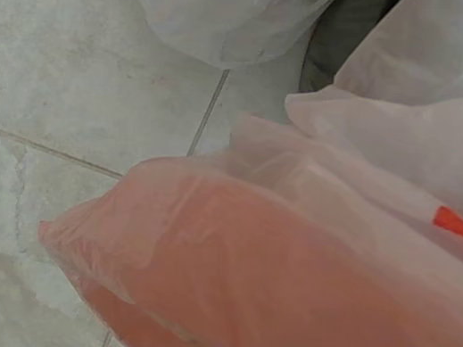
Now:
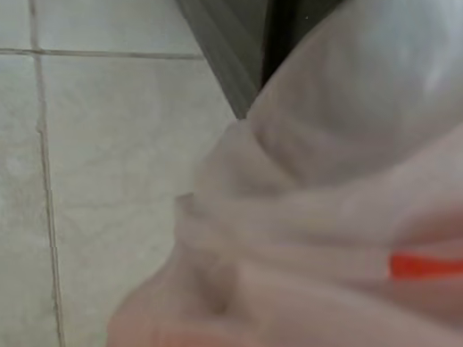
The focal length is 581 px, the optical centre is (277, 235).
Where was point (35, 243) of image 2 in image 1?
[88, 344]
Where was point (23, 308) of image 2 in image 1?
out of view
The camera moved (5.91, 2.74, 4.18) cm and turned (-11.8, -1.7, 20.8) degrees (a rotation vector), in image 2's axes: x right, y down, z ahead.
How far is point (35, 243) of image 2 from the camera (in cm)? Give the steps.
In image 1: (88, 344)
Lens distortion: small
Without the rotation = (88, 344) rotated by (11.8, 1.7, -20.8) degrees = (139, 280)
Parallax in x = 139 - 35 = 104 px
Pixels from centre = 139 - 277 = -138 px
Depth = (focal length * move right - pixels from centre * move ahead) / parallax = (581 * 5.91 - (-138) * 4.18) / 104 = (3433.71 - (-576.84)) / 104 = 4010.55 / 104 = 38.6 cm
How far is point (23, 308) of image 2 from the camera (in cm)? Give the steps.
In image 1: out of view, so can't triangulate
Depth: about 40.1 cm
